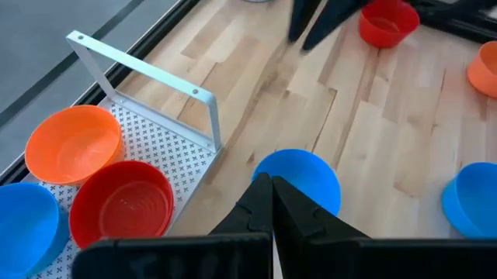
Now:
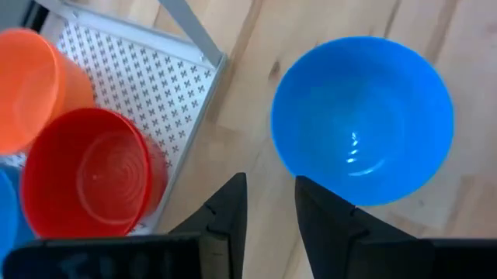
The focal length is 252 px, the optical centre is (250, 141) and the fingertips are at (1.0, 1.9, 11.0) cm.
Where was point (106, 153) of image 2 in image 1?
[128, 194]
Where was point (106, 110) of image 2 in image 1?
[149, 165]
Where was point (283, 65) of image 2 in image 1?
[257, 157]
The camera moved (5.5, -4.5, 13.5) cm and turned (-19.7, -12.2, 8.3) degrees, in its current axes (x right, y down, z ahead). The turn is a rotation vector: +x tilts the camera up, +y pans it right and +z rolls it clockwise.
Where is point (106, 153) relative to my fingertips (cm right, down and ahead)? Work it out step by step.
In image 1: (128, 194)
Lens distortion: small
Without the rotation = (128, 194) rotated by (19.7, 12.2, -8.3) degrees = (193, 118)
Shift in x = 193 - 106 = 87 px
Pixels from centre = 193 - 250 = -57 px
Depth = (focal length · move right - pixels from centre · move ahead) / shift = (252 · 5.5 - (-57) · 13.5) / 87 = (1386 - (-769.5)) / 87 = 2155.5 / 87 = 24.8 cm
Right of the camera ≈ -14.4 cm
Down from the camera ≈ 1.1 cm
Offset = (right, down, depth) - fingertips = (-14.4, 1.1, 24.8) - (1.0, 1.9, 11.0) = (-15.4, -0.8, 13.8) cm
Between the fingers? no
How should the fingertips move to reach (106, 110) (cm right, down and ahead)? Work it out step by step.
In image 1: (149, 165)
Lens distortion: small
Without the rotation = (149, 165) rotated by (19.7, 12.2, -8.3) degrees = (204, 88)
Shift in x = 204 - 106 = 98 px
Pixels from centre = 204 - 250 = -46 px
Depth = (focal length · move right - pixels from centre · move ahead) / shift = (252 · 5.5 - (-46) · 13.5) / 98 = (1386 - (-621)) / 98 = 2007 / 98 = 20.5 cm
Right of the camera ≈ -11.9 cm
Down from the camera ≈ -2.6 cm
Offset = (right, down, depth) - fingertips = (-11.9, -2.6, 20.5) - (1.0, 1.9, 11.0) = (-12.9, -4.5, 9.5) cm
Between the fingers? no
